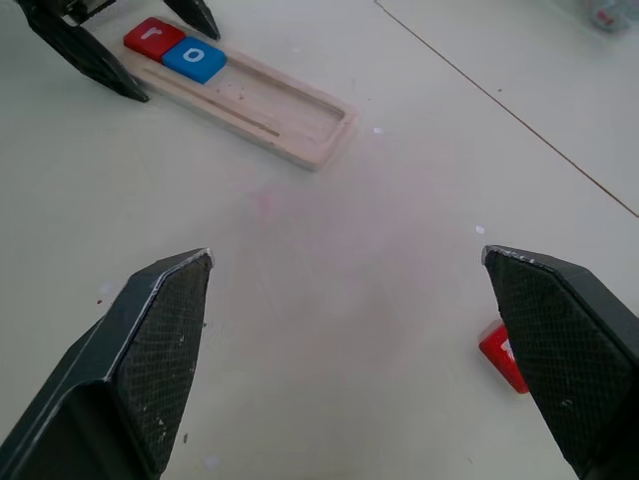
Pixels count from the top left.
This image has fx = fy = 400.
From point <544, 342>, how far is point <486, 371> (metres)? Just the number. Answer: 0.118
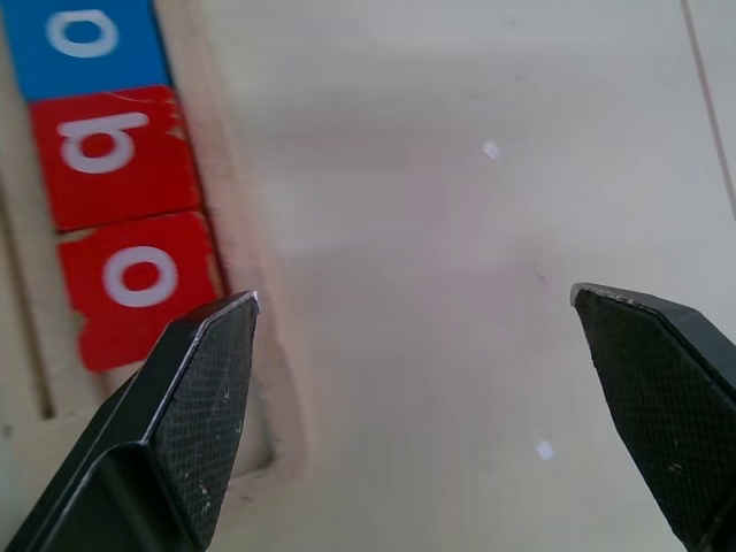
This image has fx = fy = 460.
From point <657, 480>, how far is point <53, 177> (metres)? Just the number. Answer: 0.132
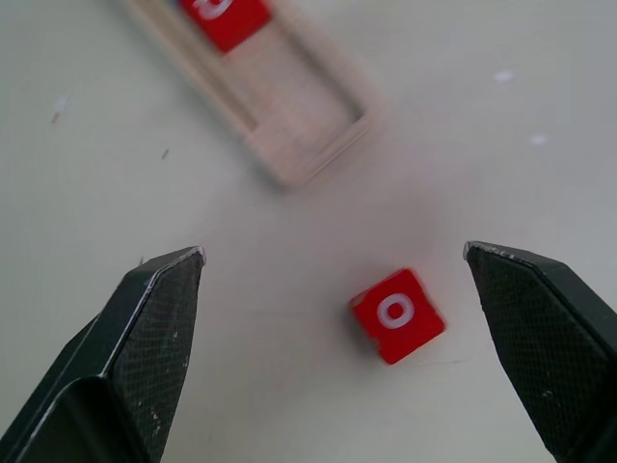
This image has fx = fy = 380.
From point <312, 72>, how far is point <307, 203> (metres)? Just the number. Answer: 0.063
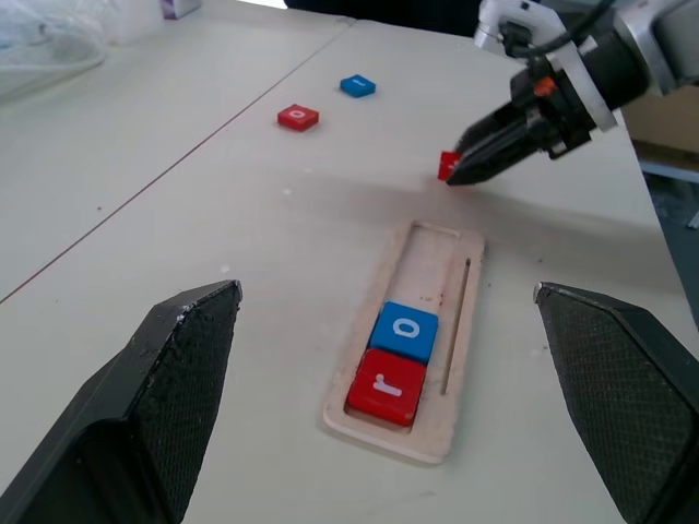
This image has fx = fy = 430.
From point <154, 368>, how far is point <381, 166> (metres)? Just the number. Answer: 0.304
